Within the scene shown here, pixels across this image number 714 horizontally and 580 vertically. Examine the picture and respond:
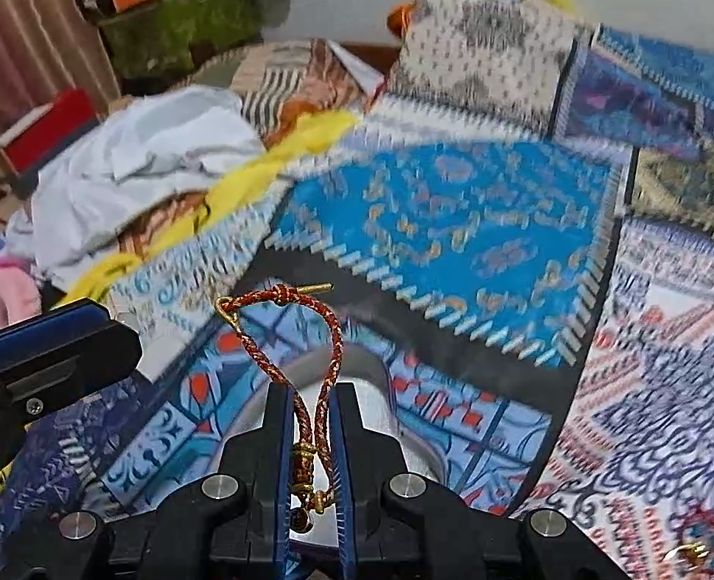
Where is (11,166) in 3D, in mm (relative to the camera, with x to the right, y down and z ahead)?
(-820, -301, 834)

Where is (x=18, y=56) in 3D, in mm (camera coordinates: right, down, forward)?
(-1196, -862, 1148)

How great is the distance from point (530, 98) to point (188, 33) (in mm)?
1230

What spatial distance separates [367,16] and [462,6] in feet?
3.458

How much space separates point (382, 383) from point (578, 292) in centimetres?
14.1

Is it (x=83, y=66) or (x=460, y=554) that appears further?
(x=83, y=66)

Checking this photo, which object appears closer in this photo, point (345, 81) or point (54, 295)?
point (54, 295)

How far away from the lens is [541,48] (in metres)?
0.498

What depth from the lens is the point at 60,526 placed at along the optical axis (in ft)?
0.192

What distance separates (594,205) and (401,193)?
0.501 ft

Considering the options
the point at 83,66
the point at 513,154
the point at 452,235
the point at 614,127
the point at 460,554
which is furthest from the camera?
the point at 83,66

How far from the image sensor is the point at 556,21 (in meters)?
0.518

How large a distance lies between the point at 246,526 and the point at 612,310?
24.8 centimetres

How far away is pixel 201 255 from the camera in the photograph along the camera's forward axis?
12.64 inches

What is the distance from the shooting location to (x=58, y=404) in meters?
0.099

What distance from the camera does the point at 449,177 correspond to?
1.075 ft

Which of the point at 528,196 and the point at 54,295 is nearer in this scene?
the point at 528,196

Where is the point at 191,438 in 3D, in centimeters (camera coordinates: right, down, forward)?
(-8.8, 8.1, 22.5)

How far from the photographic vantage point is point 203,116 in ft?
2.705

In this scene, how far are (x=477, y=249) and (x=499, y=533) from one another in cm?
23.4

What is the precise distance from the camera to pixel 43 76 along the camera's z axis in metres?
1.245

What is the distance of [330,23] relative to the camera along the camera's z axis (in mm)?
1476

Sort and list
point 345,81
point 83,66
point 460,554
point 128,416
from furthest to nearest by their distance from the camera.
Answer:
point 83,66, point 345,81, point 128,416, point 460,554
